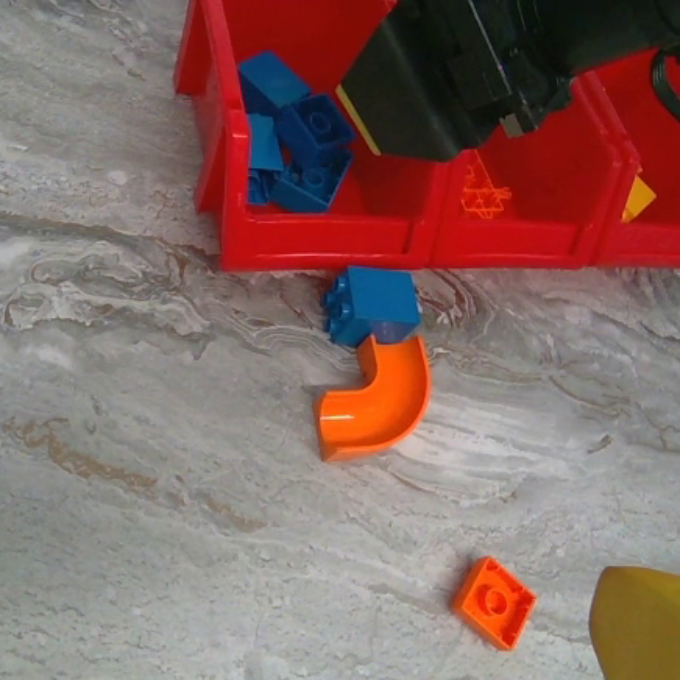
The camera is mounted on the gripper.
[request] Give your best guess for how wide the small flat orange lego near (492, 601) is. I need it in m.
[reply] 0.036 m.
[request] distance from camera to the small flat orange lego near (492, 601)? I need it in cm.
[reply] 29.8 cm.
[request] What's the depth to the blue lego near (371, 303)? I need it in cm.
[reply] 31.8 cm.
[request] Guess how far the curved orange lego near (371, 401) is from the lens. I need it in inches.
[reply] 12.4 in.
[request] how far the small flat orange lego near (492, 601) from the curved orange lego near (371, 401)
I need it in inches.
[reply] 4.5 in.
